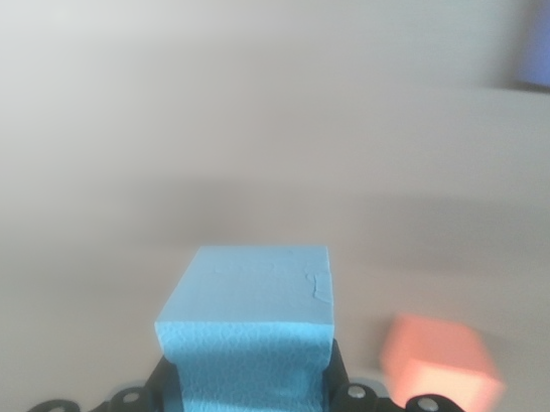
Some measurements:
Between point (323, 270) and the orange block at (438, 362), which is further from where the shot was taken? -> The orange block at (438, 362)
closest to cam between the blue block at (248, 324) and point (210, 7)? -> The blue block at (248, 324)
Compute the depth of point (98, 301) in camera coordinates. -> Around 38.1 cm
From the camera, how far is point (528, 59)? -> Around 25.2 cm
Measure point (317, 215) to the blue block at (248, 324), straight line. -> Around 19.7 cm
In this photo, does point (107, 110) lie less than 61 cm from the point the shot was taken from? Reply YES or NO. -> YES
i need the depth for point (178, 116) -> Around 29.5 cm
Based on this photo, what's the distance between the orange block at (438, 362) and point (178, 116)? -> Around 27.8 cm
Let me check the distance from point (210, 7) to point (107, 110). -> Around 10.9 cm
